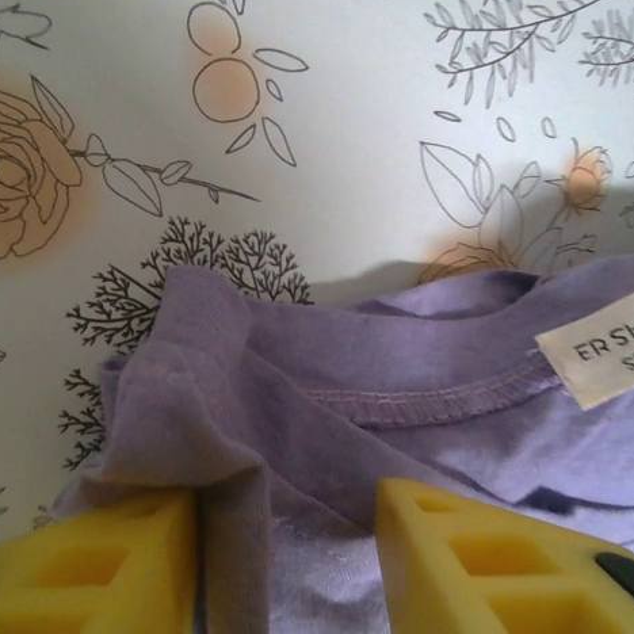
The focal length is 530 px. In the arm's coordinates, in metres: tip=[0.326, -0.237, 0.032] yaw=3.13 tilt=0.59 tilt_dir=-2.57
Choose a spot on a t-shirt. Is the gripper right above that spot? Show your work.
T-shirt: pixel (279, 409)
Going straight down, the gripper lands at: (283, 497)
Gap right in the picture ≈ 0.003 m
Gap up in the picture ≈ 0.015 m
Picture right, in the arm's axes = (cos(yaw), sin(yaw)) = (cos(3.13), sin(3.13)) = (-1.000, 0.012)
Picture up, in the arm's axes = (-sin(yaw), cos(yaw)) = (-0.012, -1.000)
Move = gap right * picture right + gap up * picture up = 0.003 * (-1.000, 0.012) + 0.015 * (-0.012, -1.000) = (-0.003, -0.015) m
Goal = tip + move = (0.326, -0.237) + (-0.003, -0.015) = (0.323, -0.252) m
Distance to move = sqrt((-0.003)^2 + (-0.015)^2) = 0.015 m
Lined up (within 0.02 m)? 0.015 < 0.02, so yes
